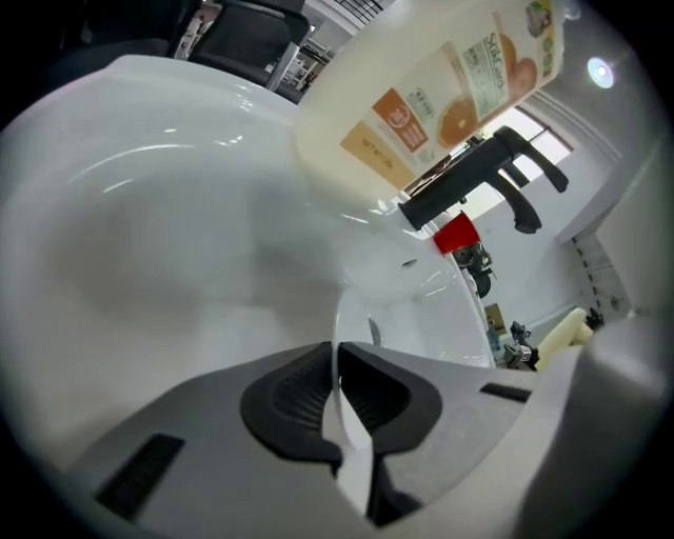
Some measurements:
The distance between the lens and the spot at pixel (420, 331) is 301 millimetres.
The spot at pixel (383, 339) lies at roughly 243 millimetres from the camera.
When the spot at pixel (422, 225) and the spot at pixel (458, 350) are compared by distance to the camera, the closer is the spot at pixel (422, 225).
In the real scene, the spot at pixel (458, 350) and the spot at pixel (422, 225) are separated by 289 millimetres, point to point.
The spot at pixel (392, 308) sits 284 millimetres from the camera.
